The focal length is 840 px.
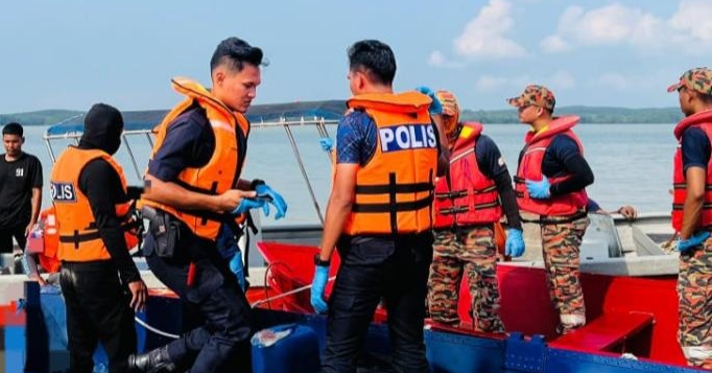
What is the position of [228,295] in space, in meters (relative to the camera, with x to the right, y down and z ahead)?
(-0.57, 0.48, 3.71)

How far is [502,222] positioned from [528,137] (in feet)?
5.21

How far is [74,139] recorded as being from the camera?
8212 mm

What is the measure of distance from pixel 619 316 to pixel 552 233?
79 centimetres

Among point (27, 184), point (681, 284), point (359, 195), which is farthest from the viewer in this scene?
point (27, 184)

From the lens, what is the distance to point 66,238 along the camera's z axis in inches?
158

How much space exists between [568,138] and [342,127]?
2.49 metres

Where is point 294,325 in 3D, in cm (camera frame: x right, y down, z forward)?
(-35, 80, 485)

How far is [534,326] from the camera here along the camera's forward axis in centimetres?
640

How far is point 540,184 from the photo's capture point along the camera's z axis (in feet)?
17.7

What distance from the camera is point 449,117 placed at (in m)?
5.30

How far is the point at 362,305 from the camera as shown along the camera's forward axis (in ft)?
11.4

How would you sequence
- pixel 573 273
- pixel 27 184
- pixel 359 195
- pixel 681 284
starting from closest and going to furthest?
pixel 359 195
pixel 681 284
pixel 573 273
pixel 27 184

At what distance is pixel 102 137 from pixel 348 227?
4.42ft

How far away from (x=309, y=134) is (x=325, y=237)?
438 centimetres

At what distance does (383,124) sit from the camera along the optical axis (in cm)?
337

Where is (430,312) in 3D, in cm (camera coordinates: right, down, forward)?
(48, 82, 552)

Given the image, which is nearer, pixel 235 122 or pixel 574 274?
pixel 235 122

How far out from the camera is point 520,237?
504cm

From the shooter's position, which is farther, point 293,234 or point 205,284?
point 293,234

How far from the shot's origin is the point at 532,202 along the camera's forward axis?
5594 millimetres

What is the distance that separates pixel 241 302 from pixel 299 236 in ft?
17.2
